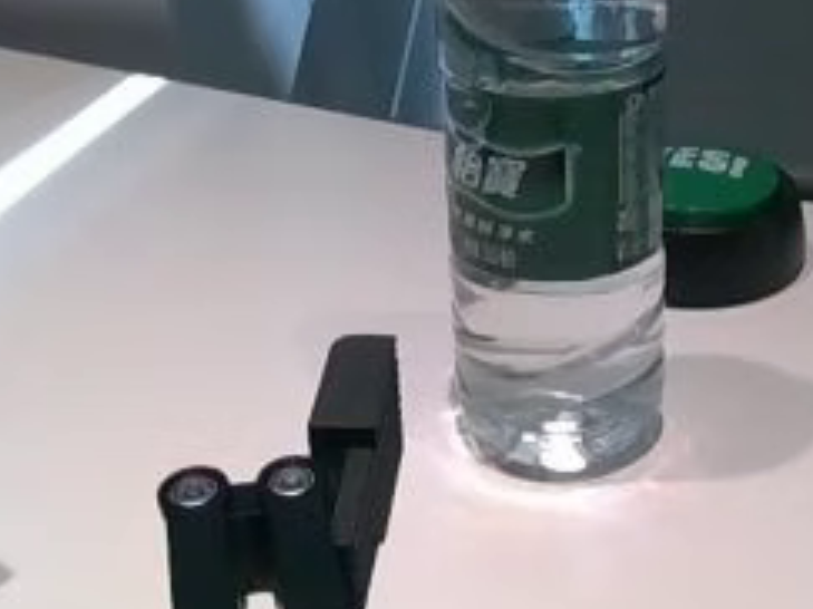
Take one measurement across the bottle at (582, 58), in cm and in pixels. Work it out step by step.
Physical span ≈ 5.5 cm
Opposite edges: (443, 58), (660, 58)
Span in the image = 660 - 443 = 217 px
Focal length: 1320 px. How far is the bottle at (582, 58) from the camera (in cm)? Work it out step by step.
Depth = focal length · physical span / span in the image = 1320 · 5.5 / 217 = 33.5 cm
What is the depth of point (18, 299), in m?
0.478
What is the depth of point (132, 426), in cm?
40.6
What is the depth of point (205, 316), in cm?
46.5
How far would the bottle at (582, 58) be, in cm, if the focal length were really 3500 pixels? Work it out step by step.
Depth = focal length · physical span / span in the image = 3500 · 5.5 / 217 = 88.7 cm
